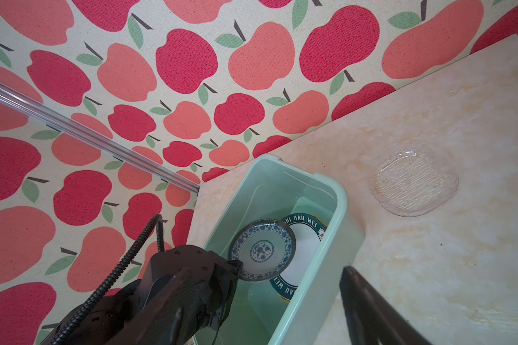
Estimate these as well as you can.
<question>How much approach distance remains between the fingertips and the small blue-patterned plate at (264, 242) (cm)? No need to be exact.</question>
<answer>26</answer>
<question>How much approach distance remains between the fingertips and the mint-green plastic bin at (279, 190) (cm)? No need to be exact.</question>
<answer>38</answer>
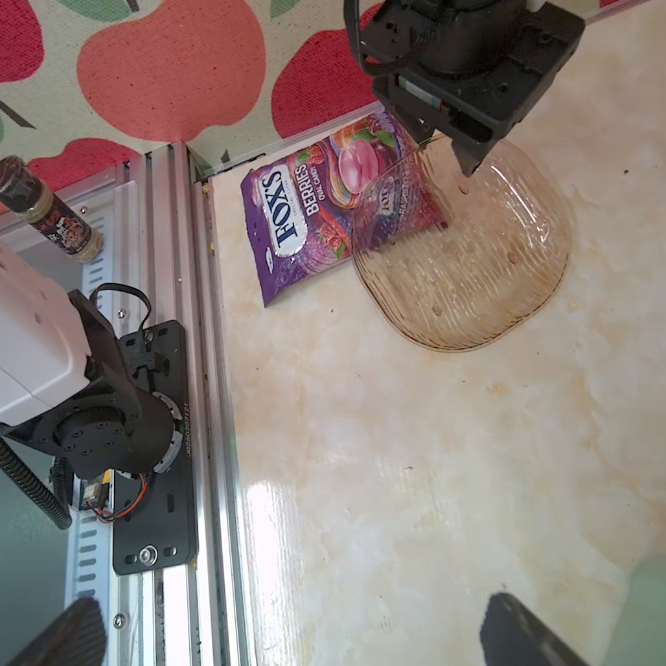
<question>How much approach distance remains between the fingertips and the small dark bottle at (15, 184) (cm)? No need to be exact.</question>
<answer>35</answer>
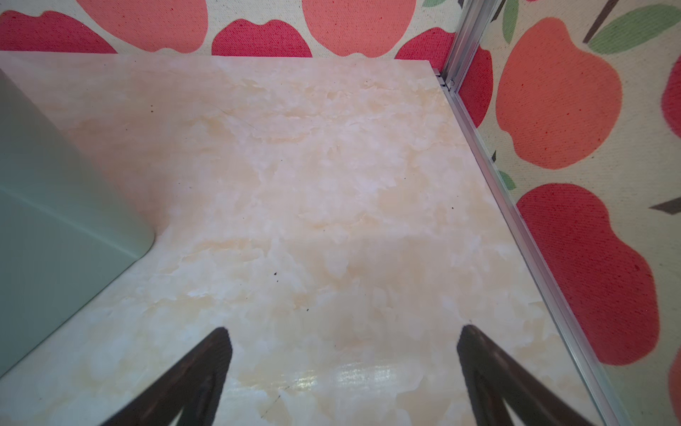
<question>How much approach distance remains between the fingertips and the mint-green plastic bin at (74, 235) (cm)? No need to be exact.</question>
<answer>8</answer>
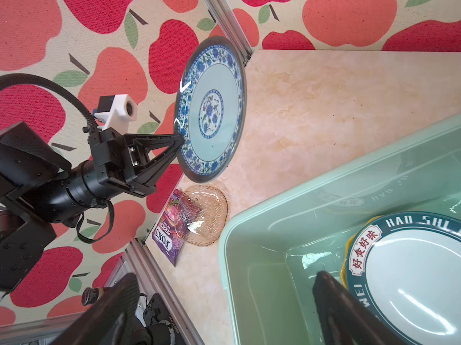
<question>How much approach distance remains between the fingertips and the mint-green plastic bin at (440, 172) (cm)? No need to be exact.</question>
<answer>14</answer>
